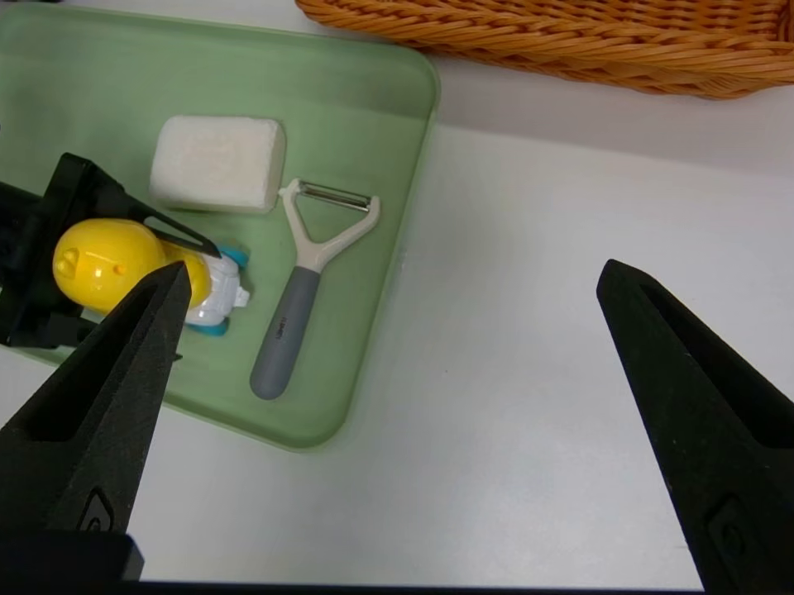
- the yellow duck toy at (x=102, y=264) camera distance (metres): 0.260
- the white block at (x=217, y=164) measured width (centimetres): 6.2
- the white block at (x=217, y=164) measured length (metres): 0.089
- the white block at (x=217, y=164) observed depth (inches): 13.7
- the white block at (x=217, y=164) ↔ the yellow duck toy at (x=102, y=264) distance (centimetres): 11.9
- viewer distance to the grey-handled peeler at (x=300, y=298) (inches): 13.1
